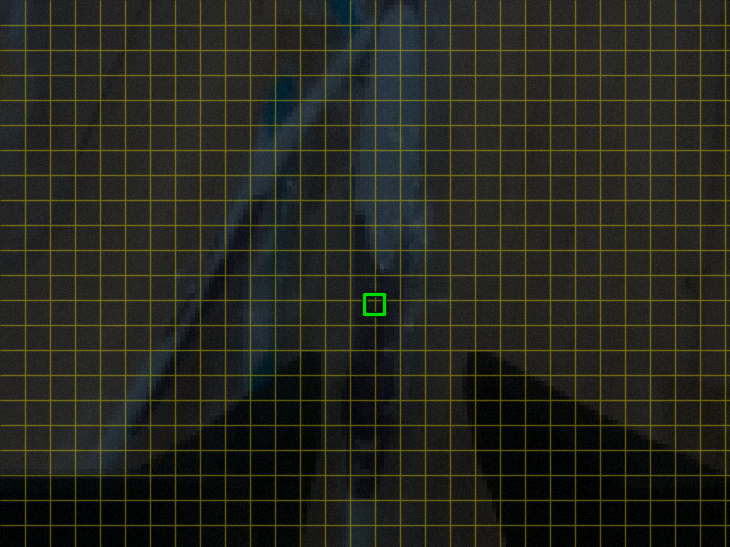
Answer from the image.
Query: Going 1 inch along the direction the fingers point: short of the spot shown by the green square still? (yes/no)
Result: no
